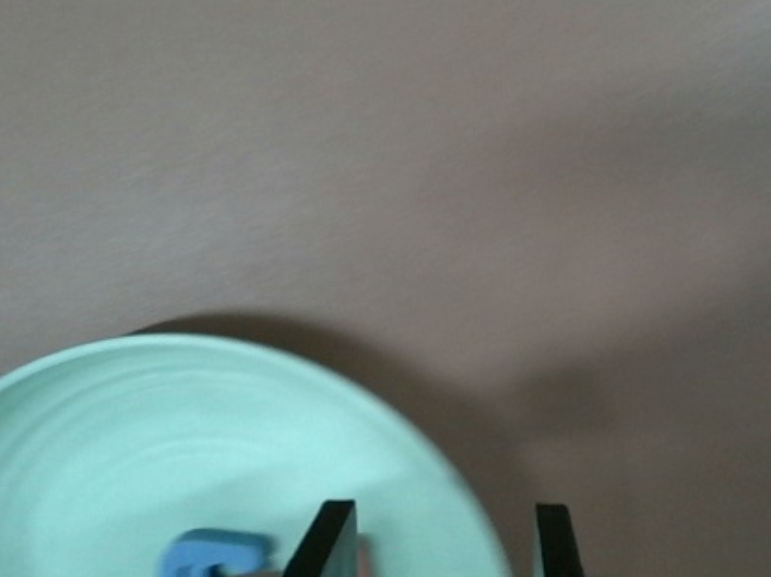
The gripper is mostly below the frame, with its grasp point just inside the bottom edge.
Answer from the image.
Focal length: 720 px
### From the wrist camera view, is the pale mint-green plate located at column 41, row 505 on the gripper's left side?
yep

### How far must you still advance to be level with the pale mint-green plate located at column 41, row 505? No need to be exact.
About 7 cm, forward only.

